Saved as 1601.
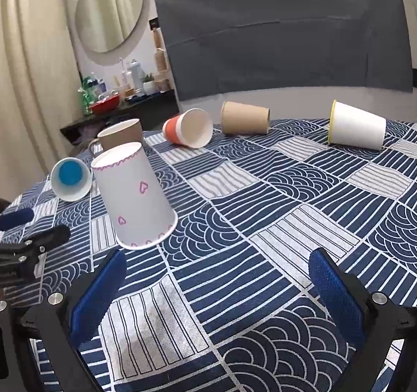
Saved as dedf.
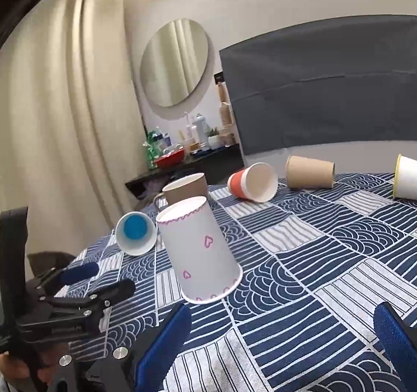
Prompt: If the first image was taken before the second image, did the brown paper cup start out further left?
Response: yes

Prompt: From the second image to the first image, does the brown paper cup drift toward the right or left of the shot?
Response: left

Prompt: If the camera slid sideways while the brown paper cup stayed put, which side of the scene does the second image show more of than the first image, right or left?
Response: left

